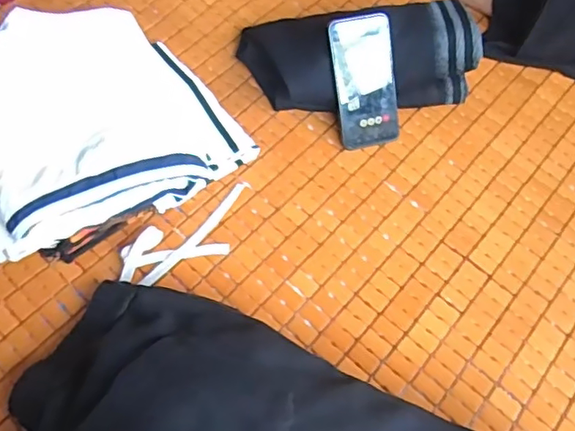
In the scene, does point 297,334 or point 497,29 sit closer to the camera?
point 297,334

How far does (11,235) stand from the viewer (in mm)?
573

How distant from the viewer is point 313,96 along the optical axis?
0.69 meters

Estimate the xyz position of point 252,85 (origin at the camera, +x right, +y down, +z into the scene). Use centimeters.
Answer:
(-4.9, -18.4, 78.7)

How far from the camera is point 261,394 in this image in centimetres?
47.2

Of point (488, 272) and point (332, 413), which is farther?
point (488, 272)

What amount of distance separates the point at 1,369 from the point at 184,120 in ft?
1.09

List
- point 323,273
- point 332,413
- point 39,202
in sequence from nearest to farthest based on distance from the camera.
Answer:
point 332,413 < point 39,202 < point 323,273

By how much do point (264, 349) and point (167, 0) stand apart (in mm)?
596

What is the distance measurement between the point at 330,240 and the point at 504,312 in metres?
0.21

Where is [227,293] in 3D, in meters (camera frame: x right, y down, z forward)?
(-0.066, 0.086, 0.637)

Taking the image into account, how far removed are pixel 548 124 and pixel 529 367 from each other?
349mm

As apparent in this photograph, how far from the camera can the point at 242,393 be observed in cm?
46.8

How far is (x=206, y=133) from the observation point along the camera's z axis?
0.70 m

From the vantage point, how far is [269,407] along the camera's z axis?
0.47 m

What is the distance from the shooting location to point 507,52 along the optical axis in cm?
79.8

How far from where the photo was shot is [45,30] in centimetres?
71.3

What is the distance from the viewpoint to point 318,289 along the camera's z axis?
25.15 inches

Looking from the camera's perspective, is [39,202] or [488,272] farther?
[488,272]

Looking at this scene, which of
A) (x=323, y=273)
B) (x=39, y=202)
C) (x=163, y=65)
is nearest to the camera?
(x=39, y=202)

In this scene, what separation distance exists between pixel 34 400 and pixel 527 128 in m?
0.67

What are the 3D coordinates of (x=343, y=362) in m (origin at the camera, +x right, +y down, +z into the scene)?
(0.061, 0.156, 0.598)

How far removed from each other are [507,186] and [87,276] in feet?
1.72
